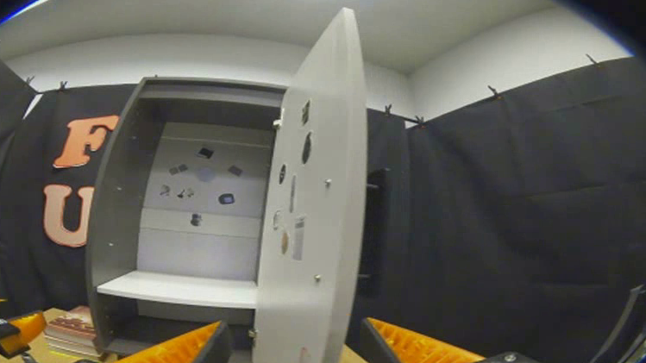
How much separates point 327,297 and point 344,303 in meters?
0.02

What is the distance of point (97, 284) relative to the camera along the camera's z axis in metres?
0.39

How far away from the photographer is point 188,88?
627 mm

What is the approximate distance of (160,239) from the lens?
709mm

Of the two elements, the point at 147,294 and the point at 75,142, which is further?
the point at 75,142

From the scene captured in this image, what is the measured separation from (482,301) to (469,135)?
2.571 feet

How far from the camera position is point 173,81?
606 mm

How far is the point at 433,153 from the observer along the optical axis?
4.115ft

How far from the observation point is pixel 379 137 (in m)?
1.29

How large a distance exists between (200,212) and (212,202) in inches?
2.08

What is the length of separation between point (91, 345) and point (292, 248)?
0.67 meters

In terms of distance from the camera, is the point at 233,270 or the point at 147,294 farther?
the point at 233,270

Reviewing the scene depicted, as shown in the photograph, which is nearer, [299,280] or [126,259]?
[299,280]

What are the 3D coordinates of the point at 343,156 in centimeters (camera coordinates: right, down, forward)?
(1.7, -2.3, 21.7)

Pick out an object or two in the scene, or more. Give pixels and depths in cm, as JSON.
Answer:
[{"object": "door", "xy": [312, 247], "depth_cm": 24.3}]

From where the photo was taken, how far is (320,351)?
17.4 cm

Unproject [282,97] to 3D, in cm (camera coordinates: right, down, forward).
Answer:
(-10.3, -25.8, 70.6)

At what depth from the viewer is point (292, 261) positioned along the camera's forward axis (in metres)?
0.30
